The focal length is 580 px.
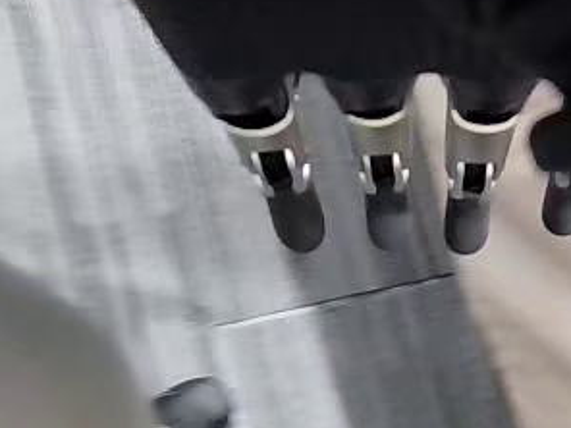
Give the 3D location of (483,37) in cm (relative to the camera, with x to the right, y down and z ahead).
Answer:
(2.5, -2.3, 7.4)

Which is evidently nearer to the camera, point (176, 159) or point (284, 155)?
point (284, 155)

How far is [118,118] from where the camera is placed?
2.225ft

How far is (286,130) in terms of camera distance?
0.448ft

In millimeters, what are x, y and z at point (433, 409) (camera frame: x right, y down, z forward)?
(165, 222, 627)

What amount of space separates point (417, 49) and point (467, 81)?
0.026 meters

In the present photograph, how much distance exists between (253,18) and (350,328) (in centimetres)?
58.1

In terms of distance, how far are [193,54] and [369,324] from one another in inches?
22.74

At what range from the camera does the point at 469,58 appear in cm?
8.4

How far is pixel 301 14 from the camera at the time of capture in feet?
0.271

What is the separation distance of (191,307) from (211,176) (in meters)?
0.144

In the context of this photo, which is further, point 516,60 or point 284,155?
point 284,155

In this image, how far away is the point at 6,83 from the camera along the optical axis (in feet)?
2.228

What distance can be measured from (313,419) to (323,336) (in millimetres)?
89

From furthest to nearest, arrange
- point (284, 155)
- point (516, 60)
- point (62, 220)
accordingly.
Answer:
1. point (62, 220)
2. point (284, 155)
3. point (516, 60)

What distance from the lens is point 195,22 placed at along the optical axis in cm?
9.0

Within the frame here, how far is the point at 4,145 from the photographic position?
0.661 m

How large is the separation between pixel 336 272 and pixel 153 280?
0.188 metres

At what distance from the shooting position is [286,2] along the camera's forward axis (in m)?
0.081

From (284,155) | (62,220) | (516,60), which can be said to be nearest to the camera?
(516,60)

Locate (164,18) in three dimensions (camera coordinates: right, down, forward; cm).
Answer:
(-1.6, -2.7, 9.1)

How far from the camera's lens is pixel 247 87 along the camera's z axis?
0.111 metres
